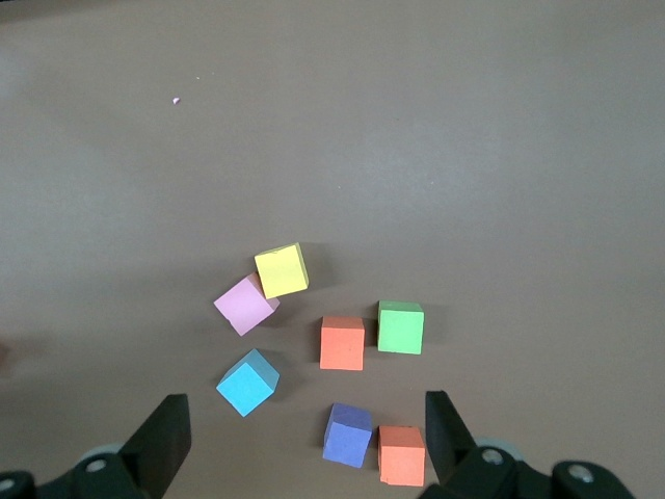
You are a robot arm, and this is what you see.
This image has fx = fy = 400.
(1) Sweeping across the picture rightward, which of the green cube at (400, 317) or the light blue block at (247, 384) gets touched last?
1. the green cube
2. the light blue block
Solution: 1.
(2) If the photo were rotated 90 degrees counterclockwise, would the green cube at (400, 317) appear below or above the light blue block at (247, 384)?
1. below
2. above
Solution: 2.
